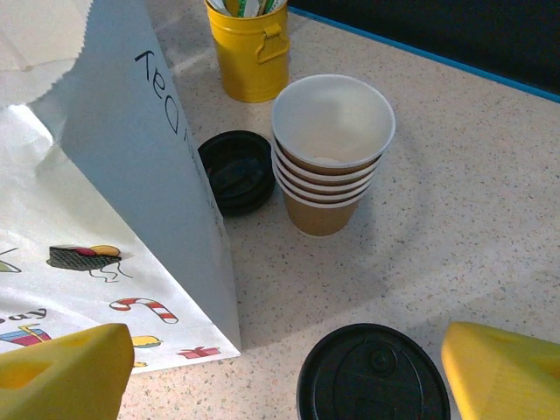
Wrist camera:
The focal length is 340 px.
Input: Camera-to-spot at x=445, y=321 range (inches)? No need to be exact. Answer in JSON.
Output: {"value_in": 12}
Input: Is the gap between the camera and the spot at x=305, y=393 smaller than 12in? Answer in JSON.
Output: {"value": true}
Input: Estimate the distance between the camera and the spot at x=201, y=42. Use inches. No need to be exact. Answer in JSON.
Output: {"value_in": 20}
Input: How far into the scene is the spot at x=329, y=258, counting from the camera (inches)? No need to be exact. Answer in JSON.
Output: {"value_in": 13}
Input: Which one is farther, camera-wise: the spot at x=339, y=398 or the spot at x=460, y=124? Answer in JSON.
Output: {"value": "spot at x=460, y=124"}
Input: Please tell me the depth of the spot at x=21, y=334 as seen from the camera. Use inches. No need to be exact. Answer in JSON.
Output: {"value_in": 7}
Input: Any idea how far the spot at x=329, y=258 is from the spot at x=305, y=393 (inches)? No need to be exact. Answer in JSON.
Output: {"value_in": 6}
